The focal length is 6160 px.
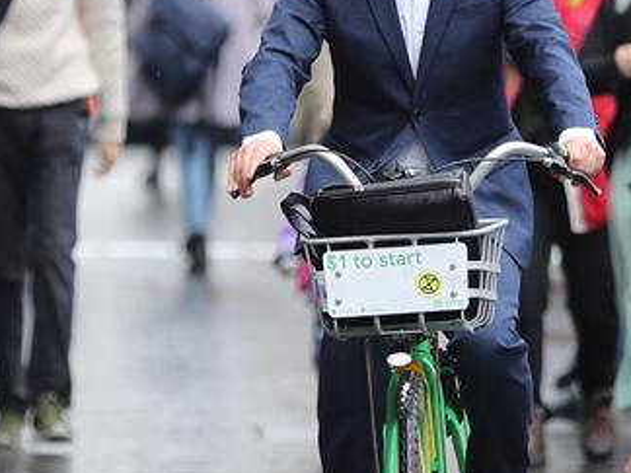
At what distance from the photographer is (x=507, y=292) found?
12.7 m

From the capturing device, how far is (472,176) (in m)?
12.2

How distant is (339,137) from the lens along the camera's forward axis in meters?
13.3

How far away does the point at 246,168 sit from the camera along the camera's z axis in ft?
39.2

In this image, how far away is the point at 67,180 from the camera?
2049cm

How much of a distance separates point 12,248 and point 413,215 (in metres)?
9.12

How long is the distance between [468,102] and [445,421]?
0.76 m

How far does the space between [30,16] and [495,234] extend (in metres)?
8.68

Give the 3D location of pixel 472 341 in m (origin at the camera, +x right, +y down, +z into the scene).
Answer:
(0.32, 0.21, 12.55)

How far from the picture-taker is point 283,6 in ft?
42.9

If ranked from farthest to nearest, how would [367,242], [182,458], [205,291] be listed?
[205,291] → [182,458] → [367,242]

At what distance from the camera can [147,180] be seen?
153ft

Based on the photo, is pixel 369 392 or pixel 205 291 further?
pixel 205 291

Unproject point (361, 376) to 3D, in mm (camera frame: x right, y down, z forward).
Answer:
(96, 293, 12876)

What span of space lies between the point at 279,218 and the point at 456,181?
1165 inches

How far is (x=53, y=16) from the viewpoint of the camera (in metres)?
20.7

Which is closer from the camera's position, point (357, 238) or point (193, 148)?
point (357, 238)

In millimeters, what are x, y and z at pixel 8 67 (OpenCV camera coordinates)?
(-1018, -562, 20461)

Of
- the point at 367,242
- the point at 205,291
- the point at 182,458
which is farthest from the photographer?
the point at 205,291

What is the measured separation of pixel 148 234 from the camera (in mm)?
38998

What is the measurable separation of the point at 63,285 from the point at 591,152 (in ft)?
28.0

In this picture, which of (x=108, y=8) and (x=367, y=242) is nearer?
(x=367, y=242)

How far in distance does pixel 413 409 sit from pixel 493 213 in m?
1.16
